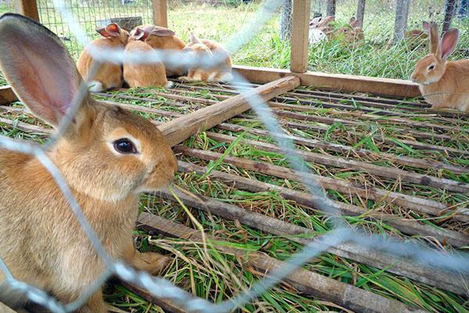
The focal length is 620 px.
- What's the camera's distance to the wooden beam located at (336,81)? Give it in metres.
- 2.327 metres
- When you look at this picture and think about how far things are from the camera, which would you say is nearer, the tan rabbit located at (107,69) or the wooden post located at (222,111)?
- The wooden post
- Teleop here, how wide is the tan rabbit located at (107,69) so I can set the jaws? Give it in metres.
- 0.169 metres
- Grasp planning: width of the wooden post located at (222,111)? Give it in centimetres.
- 5.6 centimetres
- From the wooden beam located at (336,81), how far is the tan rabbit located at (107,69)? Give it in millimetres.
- 905 millimetres
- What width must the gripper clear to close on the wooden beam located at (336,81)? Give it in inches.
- 2.1 inches
